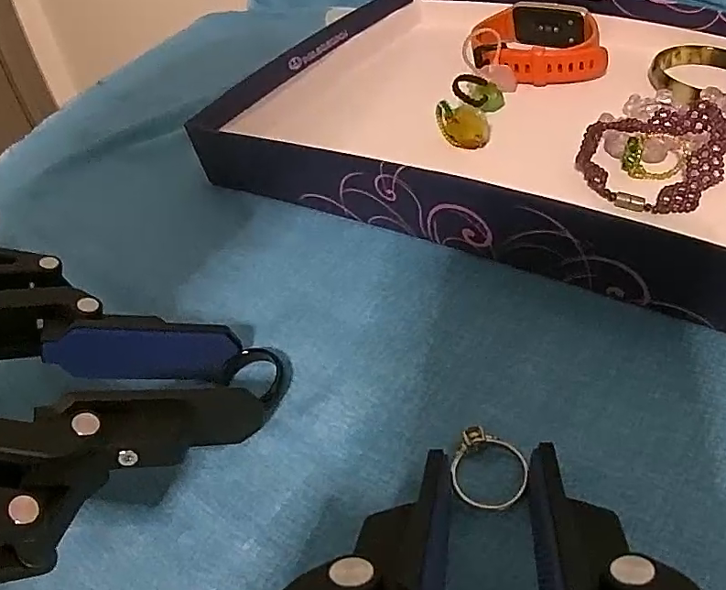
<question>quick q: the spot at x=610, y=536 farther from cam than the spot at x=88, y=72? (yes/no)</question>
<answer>No.</answer>
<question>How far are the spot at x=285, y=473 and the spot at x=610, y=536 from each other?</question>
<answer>87 mm.</answer>
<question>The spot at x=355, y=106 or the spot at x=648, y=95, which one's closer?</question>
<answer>The spot at x=648, y=95.</answer>
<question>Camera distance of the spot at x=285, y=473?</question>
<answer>142 mm.</answer>
